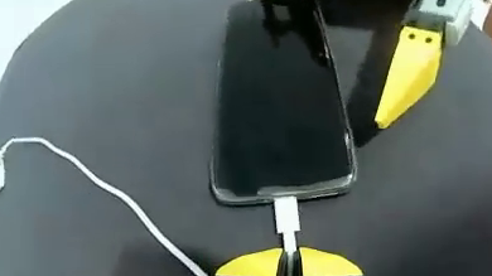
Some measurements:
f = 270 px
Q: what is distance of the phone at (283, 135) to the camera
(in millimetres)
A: Somewhere near 143 millimetres.
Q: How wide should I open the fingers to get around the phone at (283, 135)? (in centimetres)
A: 7.3 centimetres, roughly.
